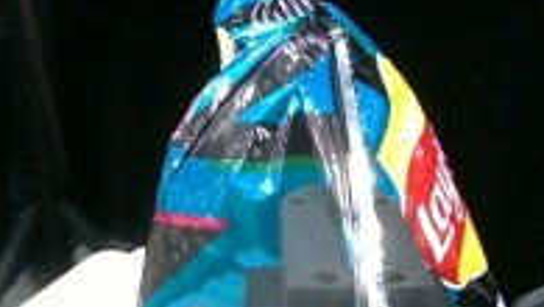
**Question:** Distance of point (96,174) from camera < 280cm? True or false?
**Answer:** True

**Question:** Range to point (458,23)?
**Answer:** The depth is 120.5cm.

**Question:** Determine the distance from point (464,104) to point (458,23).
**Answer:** Looks like 16.1cm.

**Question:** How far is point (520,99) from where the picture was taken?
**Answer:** Roughly 120.0cm.

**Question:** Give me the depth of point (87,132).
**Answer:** About 160.6cm from the camera.

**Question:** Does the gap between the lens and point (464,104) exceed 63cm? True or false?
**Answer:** True

